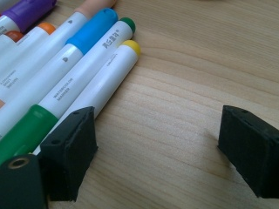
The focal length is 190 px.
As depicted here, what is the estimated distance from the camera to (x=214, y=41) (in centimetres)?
14.5

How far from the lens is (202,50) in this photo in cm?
14.0

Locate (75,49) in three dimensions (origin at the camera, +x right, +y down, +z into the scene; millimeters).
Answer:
(-42, -36, 124)

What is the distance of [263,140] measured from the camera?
62 mm

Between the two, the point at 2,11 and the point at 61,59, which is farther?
the point at 2,11

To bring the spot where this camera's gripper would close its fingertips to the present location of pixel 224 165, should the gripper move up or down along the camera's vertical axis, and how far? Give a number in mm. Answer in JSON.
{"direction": "down", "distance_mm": 26}

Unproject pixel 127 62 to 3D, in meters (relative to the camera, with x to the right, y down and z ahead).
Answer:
(-0.008, -0.027, 0.123)

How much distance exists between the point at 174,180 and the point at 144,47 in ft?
0.311

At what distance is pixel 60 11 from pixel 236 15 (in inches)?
6.01

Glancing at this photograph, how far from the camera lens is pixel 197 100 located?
11.9 cm

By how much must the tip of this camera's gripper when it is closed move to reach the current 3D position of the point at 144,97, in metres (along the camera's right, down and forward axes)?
(-0.007, -0.011, 0.008)

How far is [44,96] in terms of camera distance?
11.1cm

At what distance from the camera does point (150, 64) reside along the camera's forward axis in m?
0.134

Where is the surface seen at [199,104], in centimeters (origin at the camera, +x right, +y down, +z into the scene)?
(3.7, 0.0, 11.8)

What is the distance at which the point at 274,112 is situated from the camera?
114 millimetres

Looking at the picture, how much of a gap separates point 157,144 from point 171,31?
0.306 feet

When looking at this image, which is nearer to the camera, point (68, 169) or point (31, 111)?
point (68, 169)

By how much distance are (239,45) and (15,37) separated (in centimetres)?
16.3

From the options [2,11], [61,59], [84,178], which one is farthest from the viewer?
[2,11]

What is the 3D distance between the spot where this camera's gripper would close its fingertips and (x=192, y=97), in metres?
0.027

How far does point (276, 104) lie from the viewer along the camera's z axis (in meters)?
0.117

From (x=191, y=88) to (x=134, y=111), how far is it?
0.132 feet

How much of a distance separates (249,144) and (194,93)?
5.7 cm

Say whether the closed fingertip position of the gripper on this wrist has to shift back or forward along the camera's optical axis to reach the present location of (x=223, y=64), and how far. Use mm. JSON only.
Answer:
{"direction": "forward", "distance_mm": 21}

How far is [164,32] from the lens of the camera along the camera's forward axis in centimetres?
15.0

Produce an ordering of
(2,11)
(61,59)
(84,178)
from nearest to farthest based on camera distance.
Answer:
(84,178) < (61,59) < (2,11)
